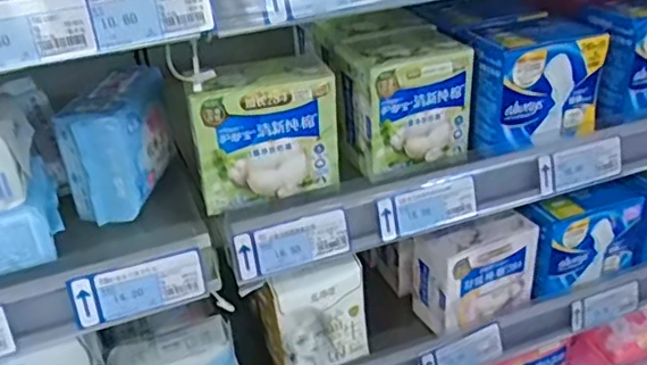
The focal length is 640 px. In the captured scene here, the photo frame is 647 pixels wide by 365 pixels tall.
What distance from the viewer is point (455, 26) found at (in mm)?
606

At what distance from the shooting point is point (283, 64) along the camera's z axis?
0.53 m

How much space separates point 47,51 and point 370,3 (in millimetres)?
211

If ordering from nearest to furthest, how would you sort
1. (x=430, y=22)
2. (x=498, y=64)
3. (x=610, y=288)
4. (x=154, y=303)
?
(x=154, y=303) < (x=498, y=64) < (x=430, y=22) < (x=610, y=288)

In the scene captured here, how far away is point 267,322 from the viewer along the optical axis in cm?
61.2

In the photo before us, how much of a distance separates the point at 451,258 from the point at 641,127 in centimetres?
22.0

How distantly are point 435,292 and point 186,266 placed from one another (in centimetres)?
28.1

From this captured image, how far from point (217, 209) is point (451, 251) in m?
0.24

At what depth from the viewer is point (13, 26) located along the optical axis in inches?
14.34

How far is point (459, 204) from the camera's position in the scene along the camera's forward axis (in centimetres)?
56.1

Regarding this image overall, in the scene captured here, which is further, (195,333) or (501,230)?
(501,230)

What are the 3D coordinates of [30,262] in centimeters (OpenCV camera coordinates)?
(-21.2, 5.8, 46.6)

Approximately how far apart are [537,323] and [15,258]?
0.52 metres

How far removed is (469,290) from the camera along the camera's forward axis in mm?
653

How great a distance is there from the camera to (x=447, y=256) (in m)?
0.63

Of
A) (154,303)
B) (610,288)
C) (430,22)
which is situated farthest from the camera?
(610,288)

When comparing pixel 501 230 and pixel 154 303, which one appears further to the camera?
pixel 501 230

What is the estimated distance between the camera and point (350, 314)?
62.6 cm

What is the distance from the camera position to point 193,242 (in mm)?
491

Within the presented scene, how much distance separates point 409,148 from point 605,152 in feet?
0.64

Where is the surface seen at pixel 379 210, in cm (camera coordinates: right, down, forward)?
(4.7, 2.4, 53.7)

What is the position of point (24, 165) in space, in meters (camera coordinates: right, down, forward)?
(-0.203, -0.012, 0.436)

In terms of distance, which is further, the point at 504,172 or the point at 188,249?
the point at 504,172
